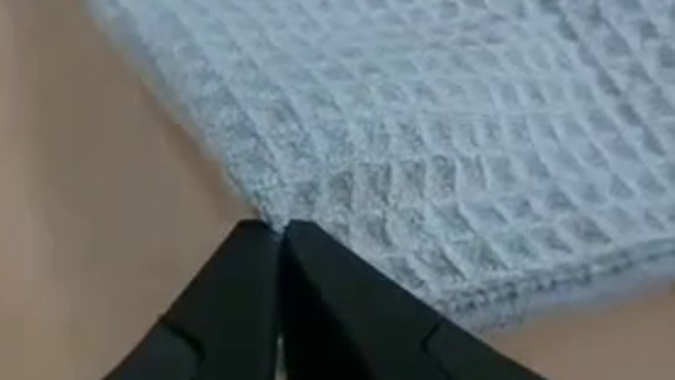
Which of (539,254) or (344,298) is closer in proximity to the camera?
(344,298)

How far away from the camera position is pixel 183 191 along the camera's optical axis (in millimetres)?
175

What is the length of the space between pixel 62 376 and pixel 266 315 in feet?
0.38

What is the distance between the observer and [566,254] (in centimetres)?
16.0

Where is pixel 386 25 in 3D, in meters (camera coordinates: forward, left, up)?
(0.167, -0.010, 0.034)

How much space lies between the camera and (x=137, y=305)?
17.4 cm

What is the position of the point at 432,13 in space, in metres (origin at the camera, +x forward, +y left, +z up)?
(0.168, -0.019, 0.037)

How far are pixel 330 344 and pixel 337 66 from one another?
9.1 cm

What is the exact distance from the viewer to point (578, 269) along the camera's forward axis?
16.0cm

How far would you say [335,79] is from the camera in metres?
0.16

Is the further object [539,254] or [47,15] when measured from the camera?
[47,15]

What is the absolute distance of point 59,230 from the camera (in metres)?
0.18

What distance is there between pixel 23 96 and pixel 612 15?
0.13 meters

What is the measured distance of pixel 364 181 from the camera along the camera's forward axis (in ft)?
0.51

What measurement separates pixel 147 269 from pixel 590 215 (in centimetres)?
9.2

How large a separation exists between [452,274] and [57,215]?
3.47 inches

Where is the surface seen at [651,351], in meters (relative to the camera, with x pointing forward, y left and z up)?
(0.167, -0.059, -0.031)

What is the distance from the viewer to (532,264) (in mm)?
158

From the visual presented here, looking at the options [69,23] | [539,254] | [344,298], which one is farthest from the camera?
[69,23]

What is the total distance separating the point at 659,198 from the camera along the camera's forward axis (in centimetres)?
16.3

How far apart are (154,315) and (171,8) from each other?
67 millimetres

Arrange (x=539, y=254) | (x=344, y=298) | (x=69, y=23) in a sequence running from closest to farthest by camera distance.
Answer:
(x=344, y=298)
(x=539, y=254)
(x=69, y=23)

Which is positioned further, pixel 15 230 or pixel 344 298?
pixel 15 230
